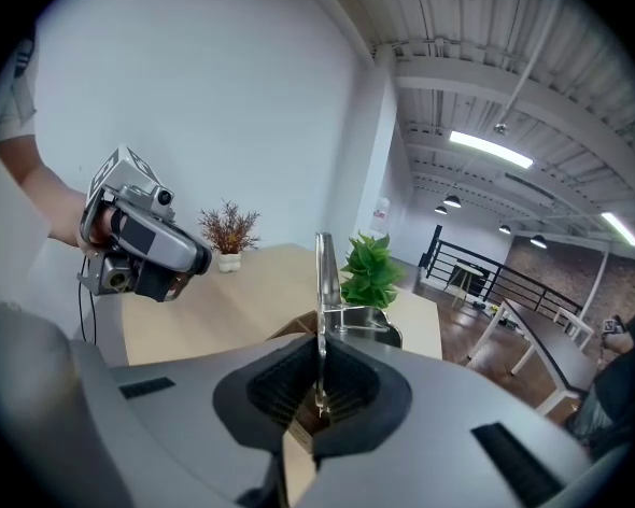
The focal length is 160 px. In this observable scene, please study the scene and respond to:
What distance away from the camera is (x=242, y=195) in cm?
76.5

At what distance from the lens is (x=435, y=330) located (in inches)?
20.14

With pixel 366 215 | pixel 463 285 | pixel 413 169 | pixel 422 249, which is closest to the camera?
pixel 366 215

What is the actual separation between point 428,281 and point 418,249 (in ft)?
8.184

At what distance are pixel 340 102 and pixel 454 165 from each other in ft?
13.276

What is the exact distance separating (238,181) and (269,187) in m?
0.203

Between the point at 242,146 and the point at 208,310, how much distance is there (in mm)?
714

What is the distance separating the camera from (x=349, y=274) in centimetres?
88.2

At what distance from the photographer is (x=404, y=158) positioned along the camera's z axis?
3291mm

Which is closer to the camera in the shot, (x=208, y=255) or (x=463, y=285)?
(x=208, y=255)

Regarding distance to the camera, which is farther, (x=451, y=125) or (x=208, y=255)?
(x=451, y=125)

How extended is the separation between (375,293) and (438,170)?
5.341 m

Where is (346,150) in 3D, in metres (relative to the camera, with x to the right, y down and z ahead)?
(0.258, -0.950, 1.320)

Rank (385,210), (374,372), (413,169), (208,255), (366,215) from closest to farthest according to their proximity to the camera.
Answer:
(374,372), (208,255), (366,215), (385,210), (413,169)

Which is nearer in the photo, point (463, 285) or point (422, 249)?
point (463, 285)

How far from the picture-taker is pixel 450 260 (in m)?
3.538

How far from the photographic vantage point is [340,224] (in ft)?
4.991

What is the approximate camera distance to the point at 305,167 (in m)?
1.042

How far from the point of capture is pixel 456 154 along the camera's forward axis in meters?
2.192

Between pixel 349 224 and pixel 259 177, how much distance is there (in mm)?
931

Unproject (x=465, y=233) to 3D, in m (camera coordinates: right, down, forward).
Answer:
(4.878, -0.682, 4.220)

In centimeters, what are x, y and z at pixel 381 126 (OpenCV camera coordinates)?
(58.4, -117.1, 120.0)

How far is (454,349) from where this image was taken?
135.0 cm
